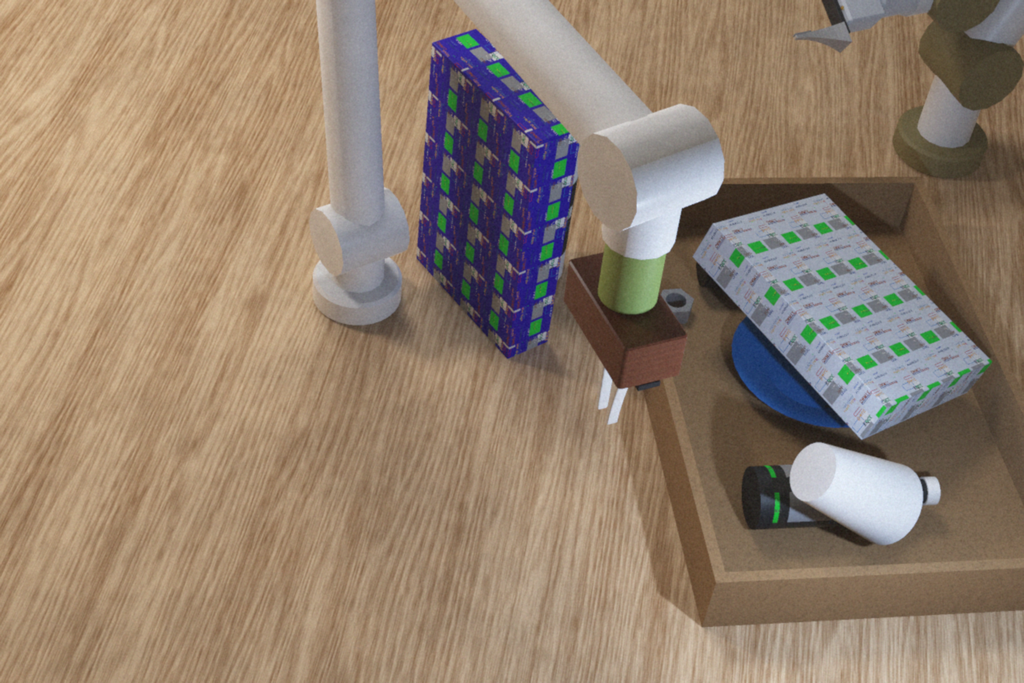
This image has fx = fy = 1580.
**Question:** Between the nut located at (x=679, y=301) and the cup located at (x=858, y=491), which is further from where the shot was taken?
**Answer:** The nut.

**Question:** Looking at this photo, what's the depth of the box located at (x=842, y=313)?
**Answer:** 1.71 metres.

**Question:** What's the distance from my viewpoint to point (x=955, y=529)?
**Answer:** 1.68 metres.

